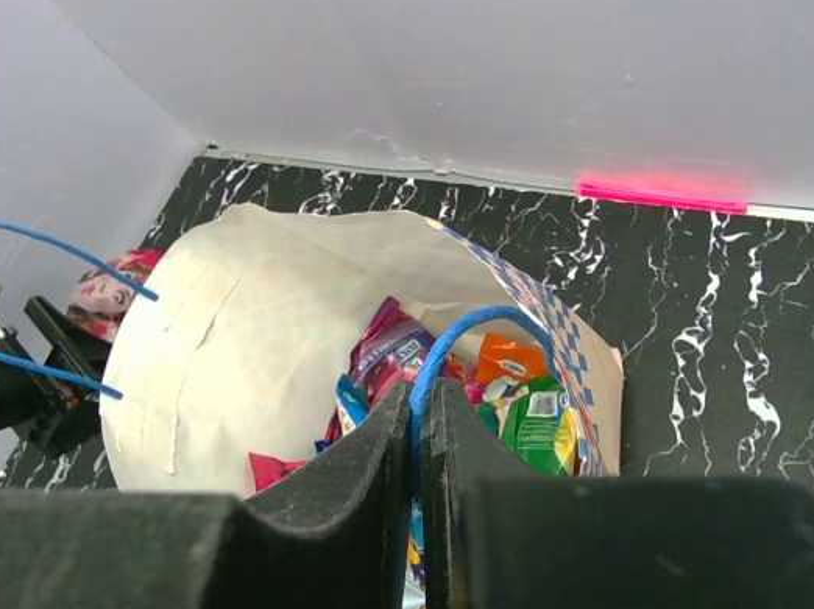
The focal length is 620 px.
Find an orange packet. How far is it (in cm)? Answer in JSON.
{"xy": [506, 357], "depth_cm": 52.5}
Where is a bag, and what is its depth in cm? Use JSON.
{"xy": [225, 368], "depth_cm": 42.9}
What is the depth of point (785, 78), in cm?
44.1
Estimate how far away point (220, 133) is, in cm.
84.9
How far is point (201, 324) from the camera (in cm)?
41.1
